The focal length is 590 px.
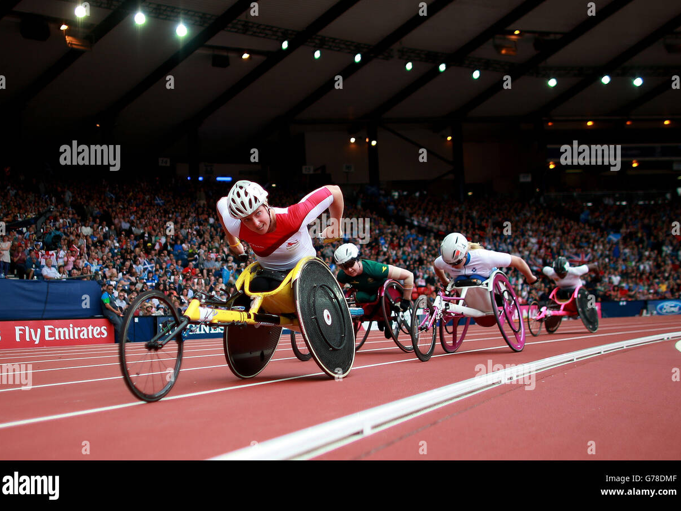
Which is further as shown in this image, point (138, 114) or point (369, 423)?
point (138, 114)

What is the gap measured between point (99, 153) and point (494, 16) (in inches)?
676

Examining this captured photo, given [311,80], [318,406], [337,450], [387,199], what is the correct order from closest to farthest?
[337,450], [318,406], [311,80], [387,199]

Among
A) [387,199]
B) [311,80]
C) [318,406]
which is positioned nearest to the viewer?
[318,406]

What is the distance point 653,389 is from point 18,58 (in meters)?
20.8

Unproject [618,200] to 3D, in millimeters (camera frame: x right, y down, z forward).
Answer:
(15122, -2960, 32185)

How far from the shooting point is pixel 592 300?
11.9 m

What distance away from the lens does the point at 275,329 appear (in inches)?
219

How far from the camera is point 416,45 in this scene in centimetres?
2366

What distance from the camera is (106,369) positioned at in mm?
6659

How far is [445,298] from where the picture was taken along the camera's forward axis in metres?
7.50

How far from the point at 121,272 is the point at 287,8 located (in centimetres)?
1027

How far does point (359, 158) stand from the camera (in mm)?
32315

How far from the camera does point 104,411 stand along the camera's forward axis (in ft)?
12.2

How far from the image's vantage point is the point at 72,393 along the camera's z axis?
467 centimetres

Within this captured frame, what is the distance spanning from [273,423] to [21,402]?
218cm

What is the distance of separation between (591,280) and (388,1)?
1359 centimetres

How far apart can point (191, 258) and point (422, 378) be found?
13.5 metres

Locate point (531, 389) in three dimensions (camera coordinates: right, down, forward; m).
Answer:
(1.43, 1.00, 4.42)

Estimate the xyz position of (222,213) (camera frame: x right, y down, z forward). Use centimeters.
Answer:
(-98, -35, 490)

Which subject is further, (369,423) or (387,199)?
(387,199)

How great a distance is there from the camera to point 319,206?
4875 millimetres

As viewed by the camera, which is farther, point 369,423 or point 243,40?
point 243,40
